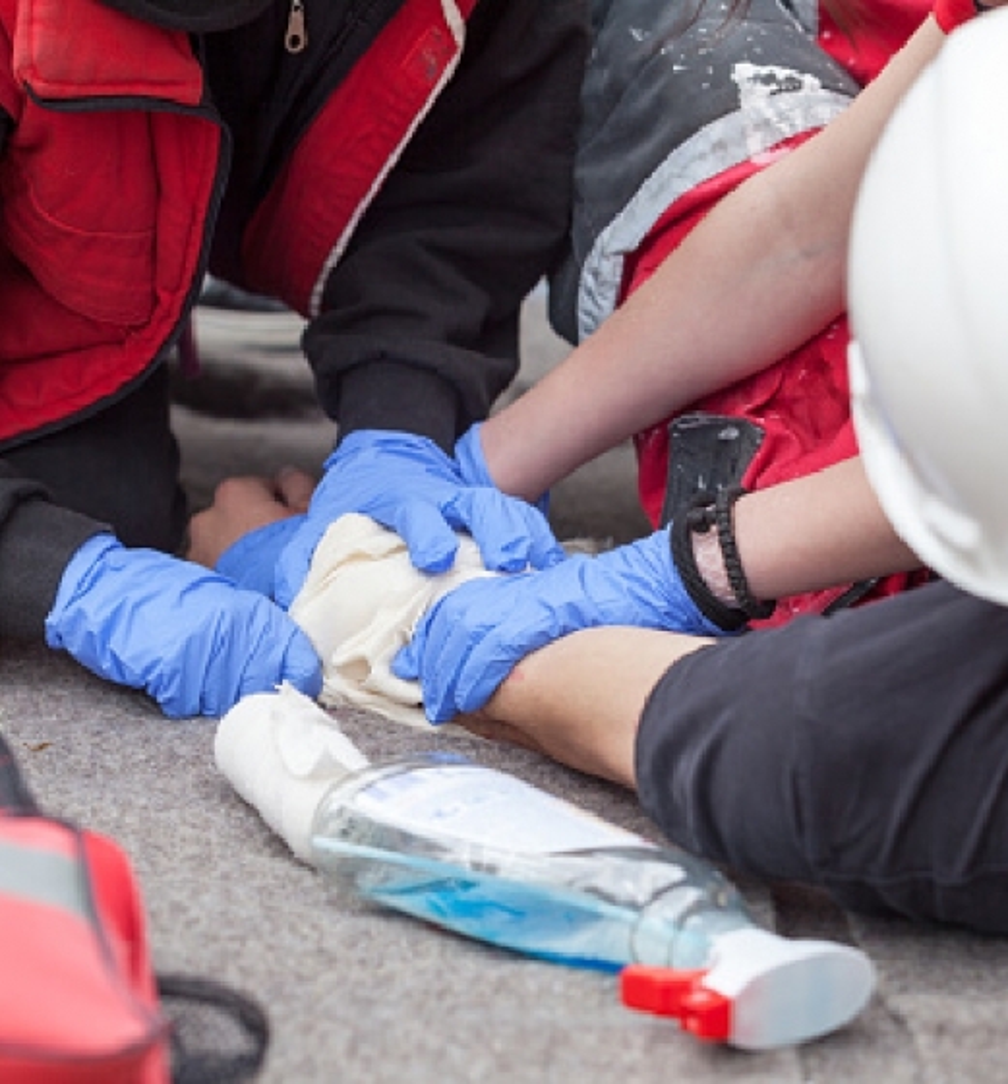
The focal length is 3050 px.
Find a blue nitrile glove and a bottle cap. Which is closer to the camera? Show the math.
Blue nitrile glove: at (540, 618), depth ≈ 159.6 cm
Bottle cap: at (757, 990), depth ≈ 125.1 cm
Compare the depths: 125.1 < 159.6
Answer: bottle cap
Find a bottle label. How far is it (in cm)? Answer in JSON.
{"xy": [486, 812], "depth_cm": 139.1}
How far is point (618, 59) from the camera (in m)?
1.908
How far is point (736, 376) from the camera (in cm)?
175.5
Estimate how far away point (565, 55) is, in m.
1.917
